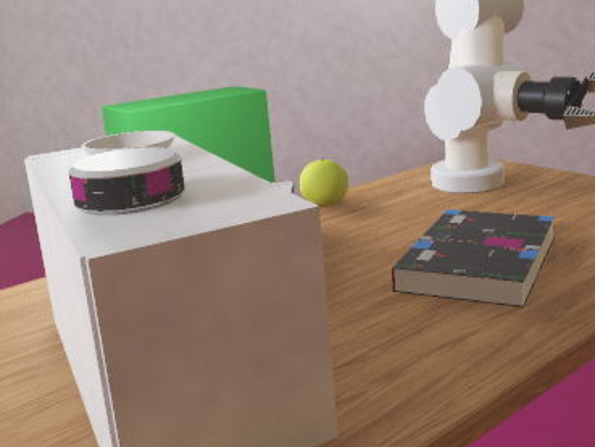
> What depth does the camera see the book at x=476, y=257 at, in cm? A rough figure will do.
81 cm
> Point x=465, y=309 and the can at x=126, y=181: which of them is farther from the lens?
point x=465, y=309
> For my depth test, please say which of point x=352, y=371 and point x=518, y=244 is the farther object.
point x=518, y=244
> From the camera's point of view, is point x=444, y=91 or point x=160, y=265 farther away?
point x=444, y=91
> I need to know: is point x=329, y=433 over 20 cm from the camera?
yep
